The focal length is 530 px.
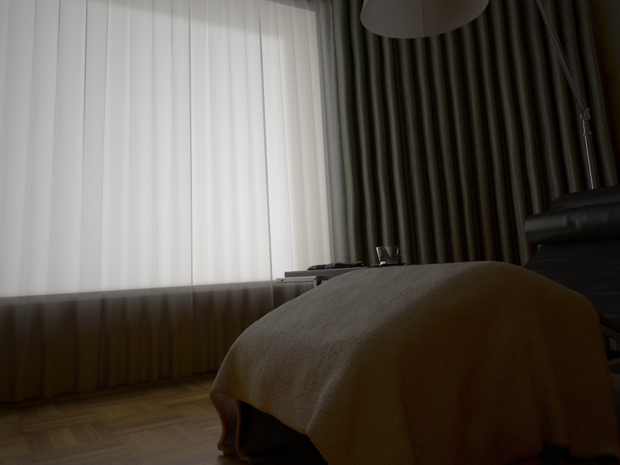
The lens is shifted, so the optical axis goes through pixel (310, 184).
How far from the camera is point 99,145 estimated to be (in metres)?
2.63

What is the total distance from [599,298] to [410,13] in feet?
4.08

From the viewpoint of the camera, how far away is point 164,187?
2.80m

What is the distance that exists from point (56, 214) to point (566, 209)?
222 centimetres

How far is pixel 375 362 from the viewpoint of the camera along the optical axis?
3.47 feet

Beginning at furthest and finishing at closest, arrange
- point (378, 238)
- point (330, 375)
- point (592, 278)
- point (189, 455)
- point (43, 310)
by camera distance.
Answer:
point (378, 238), point (43, 310), point (592, 278), point (189, 455), point (330, 375)

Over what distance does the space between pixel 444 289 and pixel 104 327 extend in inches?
74.9

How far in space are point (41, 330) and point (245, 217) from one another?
3.74 ft

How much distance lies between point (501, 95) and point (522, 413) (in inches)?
92.6

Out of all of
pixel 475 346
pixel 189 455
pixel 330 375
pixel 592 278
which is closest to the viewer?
pixel 330 375

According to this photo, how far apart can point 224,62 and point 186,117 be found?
0.43 metres

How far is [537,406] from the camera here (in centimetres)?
123

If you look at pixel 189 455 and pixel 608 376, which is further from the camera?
pixel 189 455

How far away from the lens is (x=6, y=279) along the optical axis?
235 centimetres

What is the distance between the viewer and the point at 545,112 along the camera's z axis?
10.1 ft

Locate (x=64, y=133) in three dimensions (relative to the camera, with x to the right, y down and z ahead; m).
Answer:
(-1.18, -0.24, 2.57)

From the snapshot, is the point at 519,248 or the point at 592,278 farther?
the point at 519,248

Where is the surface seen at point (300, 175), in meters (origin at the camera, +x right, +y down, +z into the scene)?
(-0.06, -0.05, 3.20)

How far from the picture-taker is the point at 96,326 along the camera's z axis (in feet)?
8.14

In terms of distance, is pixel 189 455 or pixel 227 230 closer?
pixel 189 455

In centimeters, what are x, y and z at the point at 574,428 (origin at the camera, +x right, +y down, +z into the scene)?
(64, 59, 130)

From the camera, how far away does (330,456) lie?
0.98 m

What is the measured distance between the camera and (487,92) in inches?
126
